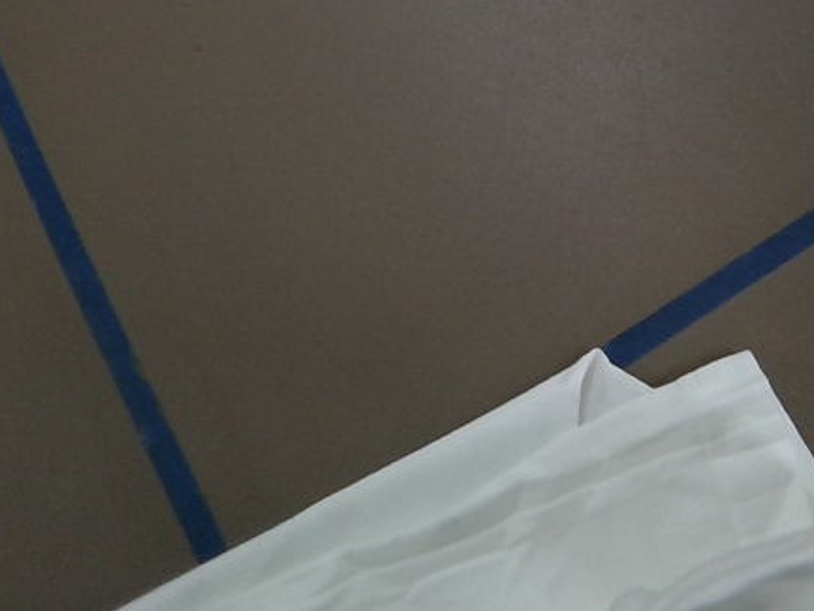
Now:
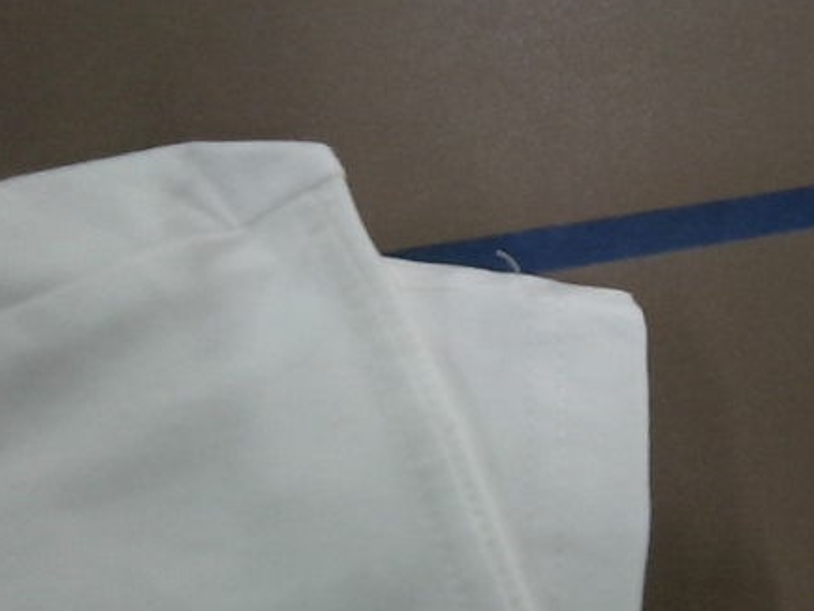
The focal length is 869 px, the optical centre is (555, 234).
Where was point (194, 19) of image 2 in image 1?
[471, 225]
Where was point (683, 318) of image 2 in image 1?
out of view
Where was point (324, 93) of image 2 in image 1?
[567, 235]
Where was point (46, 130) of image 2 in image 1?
[425, 328]
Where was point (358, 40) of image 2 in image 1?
[570, 193]
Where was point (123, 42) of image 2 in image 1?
[439, 257]
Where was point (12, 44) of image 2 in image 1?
[379, 286]
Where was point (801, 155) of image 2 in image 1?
out of view
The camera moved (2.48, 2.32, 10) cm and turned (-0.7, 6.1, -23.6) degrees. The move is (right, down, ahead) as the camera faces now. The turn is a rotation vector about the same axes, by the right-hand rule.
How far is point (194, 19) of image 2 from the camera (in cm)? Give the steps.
Same point in image 1: (471, 225)
Lens distortion: small
Without the rotation = (471, 225) rotated by (0.7, -6.1, 23.6) degrees = (392, 162)
Disparity in x = 392 - 194 = 198 px
Pixels from centre = 392 - 555 = -163 px
Depth = (focal length · move right - pixels from centre · move ahead) / disparity = (869 · 2.48 - (-163) · 10) / 198 = (2155.12 - (-1630)) / 198 = 3785.12 / 198 = 19.1 cm
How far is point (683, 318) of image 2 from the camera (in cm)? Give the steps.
Same point in image 1: out of view, so can't triangulate
Depth ≈ 18.7 cm
